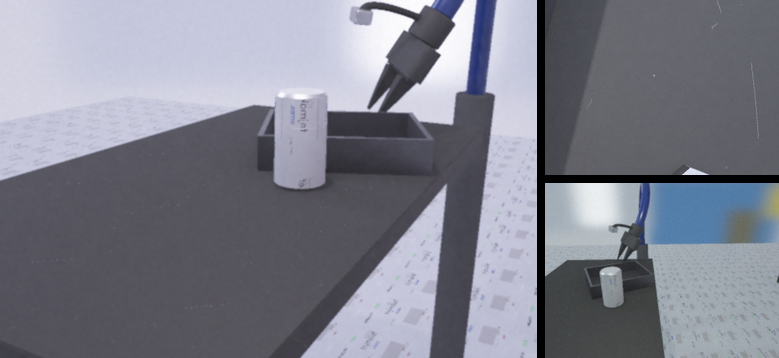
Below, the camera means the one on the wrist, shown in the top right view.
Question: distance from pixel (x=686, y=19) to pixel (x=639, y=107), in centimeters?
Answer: That's roughly 5.4 centimeters.

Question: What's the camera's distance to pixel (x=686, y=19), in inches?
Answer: It's roughly 8.0 inches from the lens.

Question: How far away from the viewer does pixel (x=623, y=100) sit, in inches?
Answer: Its depth is about 7.6 inches.

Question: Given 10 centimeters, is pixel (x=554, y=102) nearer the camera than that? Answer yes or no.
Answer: no

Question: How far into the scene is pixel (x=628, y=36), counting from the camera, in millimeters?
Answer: About 195 millimeters.

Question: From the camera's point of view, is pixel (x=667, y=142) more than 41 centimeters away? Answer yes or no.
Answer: no

